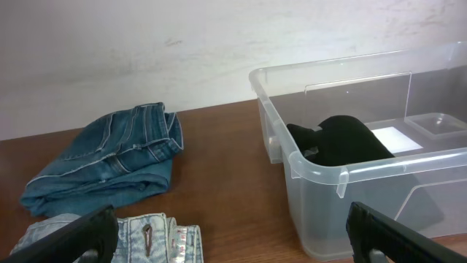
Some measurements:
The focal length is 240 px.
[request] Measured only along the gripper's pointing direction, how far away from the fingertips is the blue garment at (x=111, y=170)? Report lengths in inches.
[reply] 8 inches
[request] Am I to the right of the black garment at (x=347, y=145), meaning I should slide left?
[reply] nope
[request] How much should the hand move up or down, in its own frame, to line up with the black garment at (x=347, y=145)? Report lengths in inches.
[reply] down by 3 inches
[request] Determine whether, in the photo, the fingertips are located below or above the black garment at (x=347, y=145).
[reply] below
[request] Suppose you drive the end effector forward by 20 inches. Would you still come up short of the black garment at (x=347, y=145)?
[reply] nope
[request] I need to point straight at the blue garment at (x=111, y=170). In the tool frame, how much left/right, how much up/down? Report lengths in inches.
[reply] left by 7 inches, then down by 5 inches
